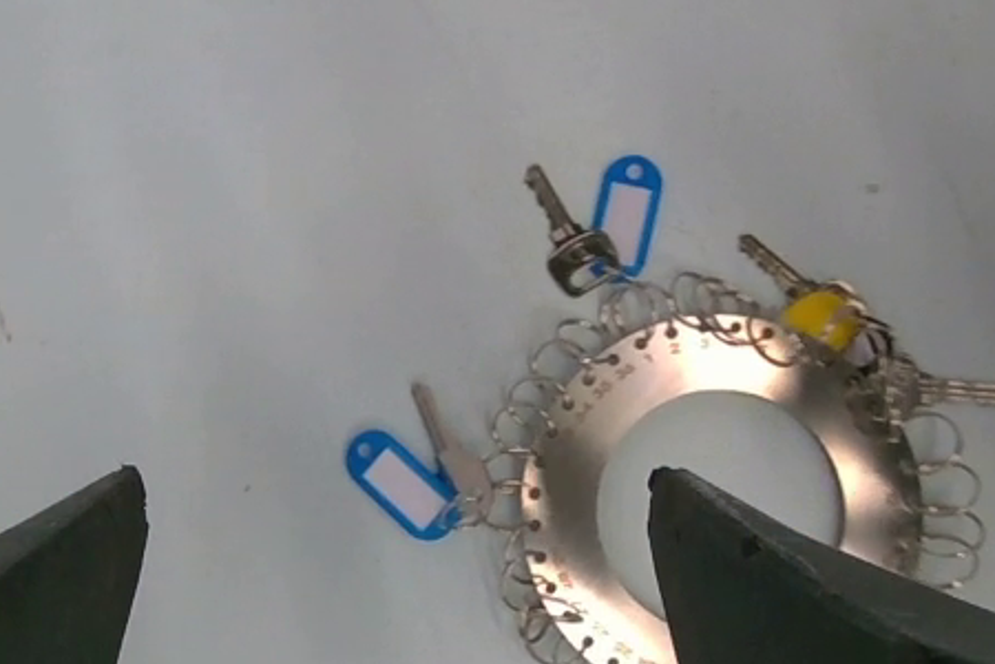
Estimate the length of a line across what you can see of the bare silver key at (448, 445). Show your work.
Actual span ≈ 5.0 cm
Endpoints: (411, 391), (489, 504)
Span in pixels = √((489 - 411)² + (504 - 391)²) = 137 px
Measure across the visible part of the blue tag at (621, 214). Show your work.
Actual span ≈ 2.3 cm
Endpoints: (595, 208), (656, 222)
Span in pixels = √((656 - 595)² + (222 - 208)²) = 63 px
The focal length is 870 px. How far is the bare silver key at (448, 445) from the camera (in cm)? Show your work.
Distance = focal length × actual span / span in pixels = 870 × 5.0 / 137 = 31.8 cm
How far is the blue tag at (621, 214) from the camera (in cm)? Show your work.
Distance = focal length × actual span / span in pixels = 870 × 2.3 / 63 = 31.8 cm
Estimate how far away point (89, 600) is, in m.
0.122
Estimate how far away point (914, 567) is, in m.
0.299
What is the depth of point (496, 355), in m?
0.322
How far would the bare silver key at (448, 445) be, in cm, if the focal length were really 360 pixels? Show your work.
Distance = focal length × actual span / span in pixels = 360 × 5.0 / 137 = 13.1 cm
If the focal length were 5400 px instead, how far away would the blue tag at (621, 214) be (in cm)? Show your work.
Distance = focal length × actual span / span in pixels = 5400 × 2.3 / 63 = 197.1 cm
